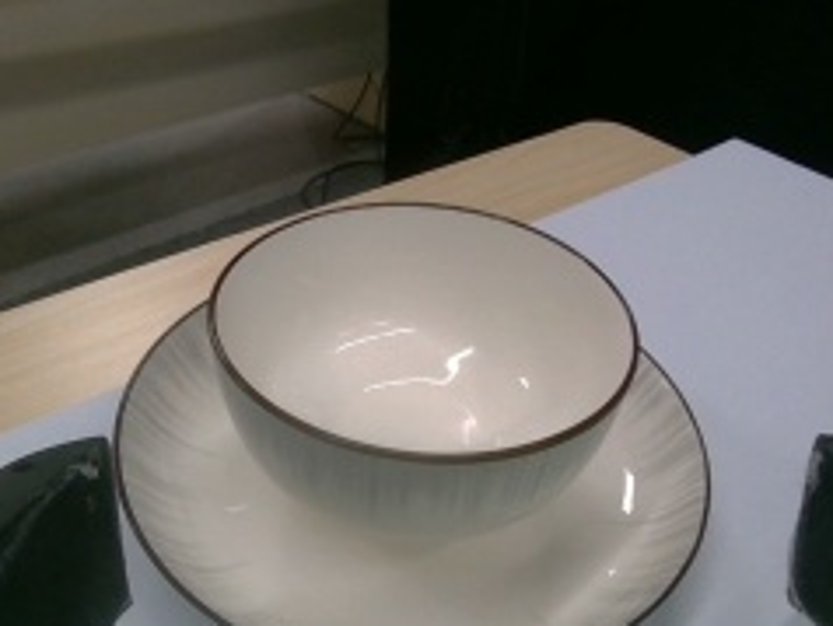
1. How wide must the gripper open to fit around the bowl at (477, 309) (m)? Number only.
0.105
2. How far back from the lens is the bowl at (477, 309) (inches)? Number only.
9.7
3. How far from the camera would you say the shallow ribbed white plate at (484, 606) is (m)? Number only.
0.217
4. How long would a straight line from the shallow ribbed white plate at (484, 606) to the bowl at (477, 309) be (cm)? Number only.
9.4
